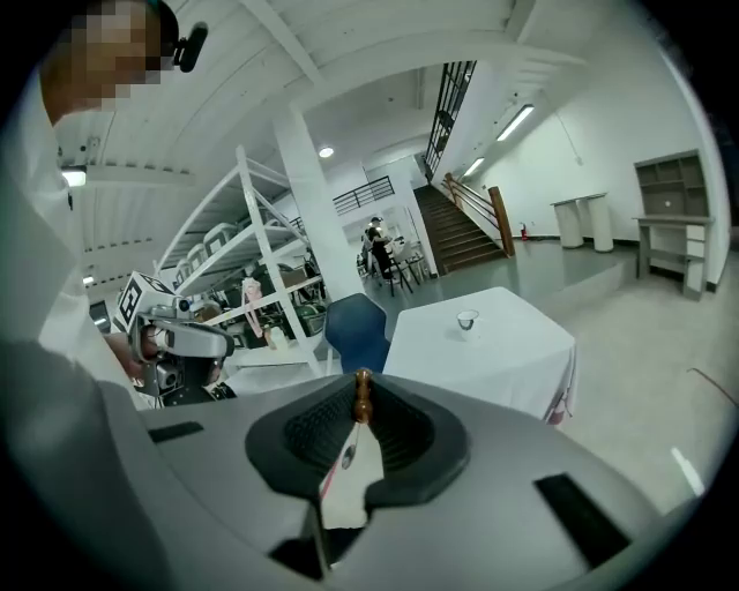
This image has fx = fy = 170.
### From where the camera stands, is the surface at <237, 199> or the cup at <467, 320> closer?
The cup at <467, 320> is nearer the lens.

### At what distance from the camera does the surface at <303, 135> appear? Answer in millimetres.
1191 millimetres or so.

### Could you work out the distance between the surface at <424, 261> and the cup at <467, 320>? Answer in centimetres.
Estimated: 284.0 centimetres.

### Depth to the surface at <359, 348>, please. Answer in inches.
Looks like 49.1 inches.

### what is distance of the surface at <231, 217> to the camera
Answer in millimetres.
Depth: 1311 millimetres.

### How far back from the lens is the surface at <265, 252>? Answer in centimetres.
Depth: 92.2 centimetres.

